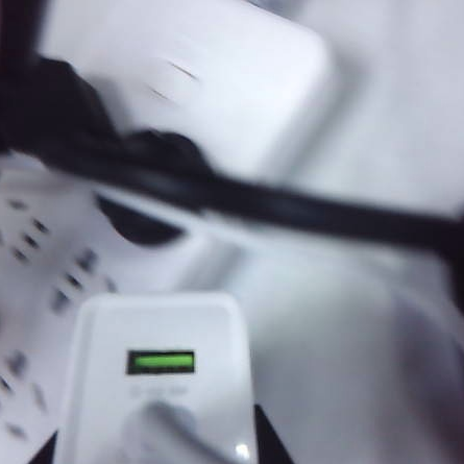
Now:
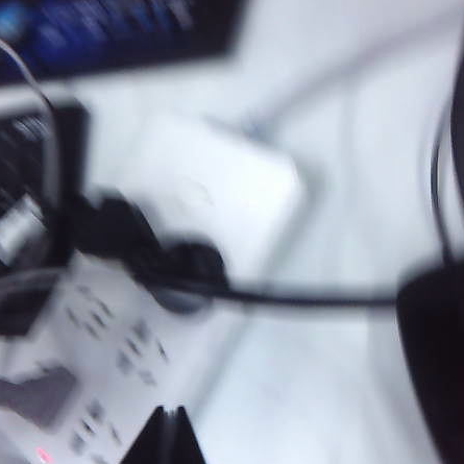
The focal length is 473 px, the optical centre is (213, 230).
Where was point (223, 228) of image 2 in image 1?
[213, 127]
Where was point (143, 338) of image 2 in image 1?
[88, 271]
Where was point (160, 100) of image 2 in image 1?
out of view
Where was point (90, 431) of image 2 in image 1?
[7, 389]
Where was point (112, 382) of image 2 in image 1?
[41, 326]
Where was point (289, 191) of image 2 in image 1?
[314, 77]
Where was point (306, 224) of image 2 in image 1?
[328, 136]
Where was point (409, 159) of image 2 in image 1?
out of view
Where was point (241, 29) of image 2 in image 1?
out of view
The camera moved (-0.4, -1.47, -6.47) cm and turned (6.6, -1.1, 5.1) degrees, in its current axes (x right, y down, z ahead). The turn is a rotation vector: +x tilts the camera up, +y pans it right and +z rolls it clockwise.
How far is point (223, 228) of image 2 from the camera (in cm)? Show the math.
Same point in image 1: (213, 127)
Lens distortion: small
Without the rotation = (213, 127) rotated by (-6.6, 1.1, -5.1) degrees = (215, 183)
Disparity in y = 183 - 228 = -45 px
Pixels from centre = 183 - 230 = -47 px
Depth = (focal length * move down - pixels from centre * move ahead) / disparity = (473 * (-1.47) - (-47) * (-6.47)) / (-45) = (-695.31 - 304.09) / (-45) = -999.4 / (-45) = 22.2 cm
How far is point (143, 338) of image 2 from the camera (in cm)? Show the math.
Same point in image 1: (88, 271)
Lens distortion: small
Without the rotation = (88, 271) rotated by (-6.6, 1.1, -5.1) degrees = (102, 337)
Disparity in x = 102 - 143 = -41 px
Pixels from centre = 102 - 213 = -111 px
Depth = (focal length * move right - pixels from centre * move ahead) / disparity = (473 * (-0.4) - (-111) * (-6.47)) / (-41) = (-189.2 - 718.17) / (-41) = -907.37 / (-41) = 22.1 cm
